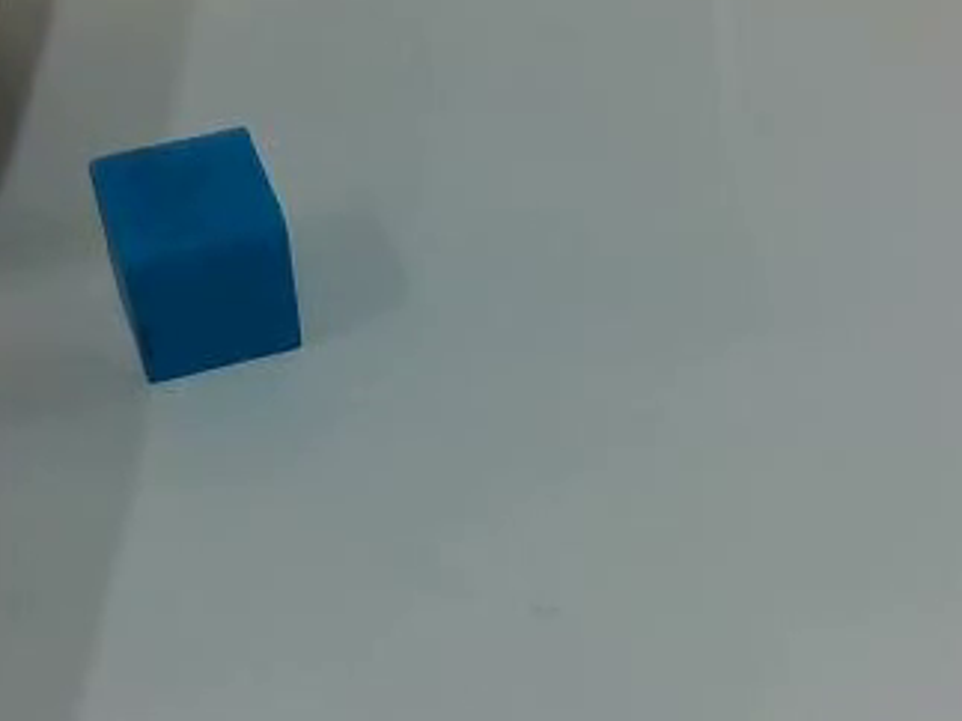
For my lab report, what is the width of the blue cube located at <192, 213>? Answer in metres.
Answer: It measures about 0.049 metres.
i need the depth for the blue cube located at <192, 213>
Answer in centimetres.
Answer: Roughly 52.2 centimetres.
